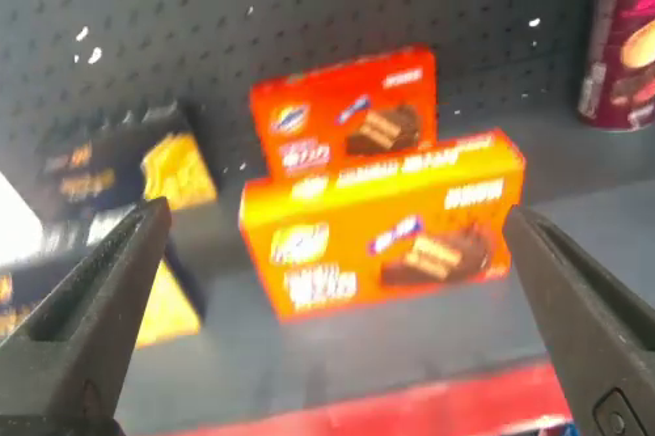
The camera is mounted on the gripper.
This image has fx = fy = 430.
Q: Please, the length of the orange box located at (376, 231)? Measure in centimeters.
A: 17.1
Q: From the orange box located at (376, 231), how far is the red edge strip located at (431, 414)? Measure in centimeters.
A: 11.9
